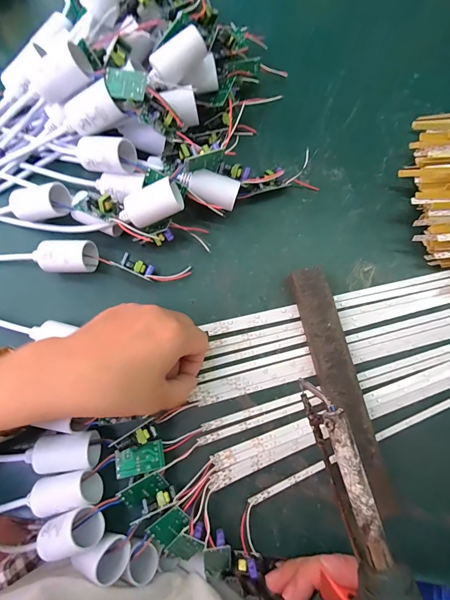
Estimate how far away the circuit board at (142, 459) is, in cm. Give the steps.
Opposite edges: (115, 467), (163, 453)
True size ≈ 4.1 cm
Size in the image = √((163 − 115)² + (467 − 453)²) = 50 px
Focal length ≈ 320 px
Depth = focal length × true size ÷ size in the image = 320 × 4.1 ÷ 50 = 26.2 cm
